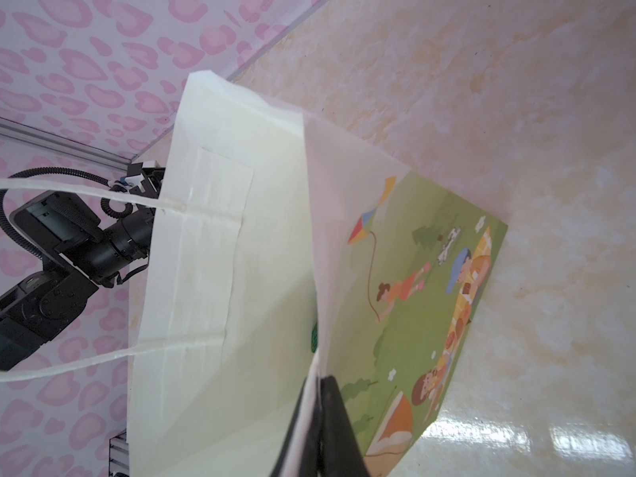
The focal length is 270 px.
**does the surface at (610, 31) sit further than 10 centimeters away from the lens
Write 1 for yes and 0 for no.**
1

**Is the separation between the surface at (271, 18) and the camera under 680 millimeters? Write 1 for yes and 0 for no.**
1

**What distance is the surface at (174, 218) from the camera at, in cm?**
16.2 centimeters

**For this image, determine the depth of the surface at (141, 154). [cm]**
80.0 centimeters

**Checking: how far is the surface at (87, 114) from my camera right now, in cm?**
65.0 centimeters

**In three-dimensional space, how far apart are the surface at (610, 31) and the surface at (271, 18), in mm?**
475 millimeters

